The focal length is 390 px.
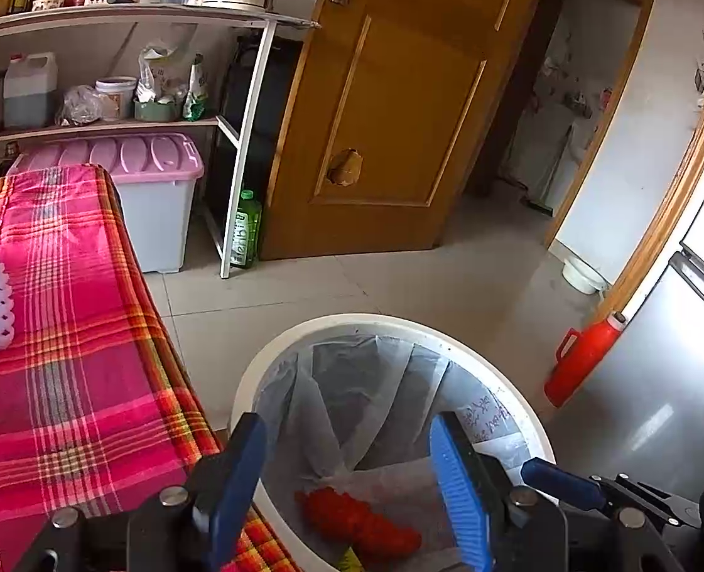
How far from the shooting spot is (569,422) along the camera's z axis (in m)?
0.592

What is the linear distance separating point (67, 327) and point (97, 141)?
1012 millimetres

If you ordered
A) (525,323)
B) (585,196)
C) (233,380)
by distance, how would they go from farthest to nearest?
(585,196) > (525,323) > (233,380)

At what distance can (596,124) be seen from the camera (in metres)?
2.745

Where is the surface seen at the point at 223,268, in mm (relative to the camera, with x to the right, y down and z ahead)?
(-363, -54, 1053)

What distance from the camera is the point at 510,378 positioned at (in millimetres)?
1092

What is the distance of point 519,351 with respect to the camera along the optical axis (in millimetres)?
1235

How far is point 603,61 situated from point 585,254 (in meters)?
1.846

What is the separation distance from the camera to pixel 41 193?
10.71 inches

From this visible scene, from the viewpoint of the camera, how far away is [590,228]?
6.643 feet

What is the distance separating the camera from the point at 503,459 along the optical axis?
0.282m

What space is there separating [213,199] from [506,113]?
2194 mm

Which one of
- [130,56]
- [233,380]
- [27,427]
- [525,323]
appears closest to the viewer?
[27,427]

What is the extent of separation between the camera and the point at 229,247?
3.372 ft

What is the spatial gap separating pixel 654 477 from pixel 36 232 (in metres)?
0.850

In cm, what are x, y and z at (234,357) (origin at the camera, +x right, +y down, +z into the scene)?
(-27.2, 16.3, 85.5)

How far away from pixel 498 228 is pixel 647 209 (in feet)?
3.141

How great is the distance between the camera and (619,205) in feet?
6.051

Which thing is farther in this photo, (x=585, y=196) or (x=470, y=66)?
(x=585, y=196)

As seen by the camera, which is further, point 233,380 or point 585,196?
point 585,196

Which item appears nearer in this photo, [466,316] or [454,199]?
[466,316]

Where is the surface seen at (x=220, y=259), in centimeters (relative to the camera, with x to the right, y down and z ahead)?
(-40.1, -8.7, 113.3)

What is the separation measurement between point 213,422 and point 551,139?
3429 mm
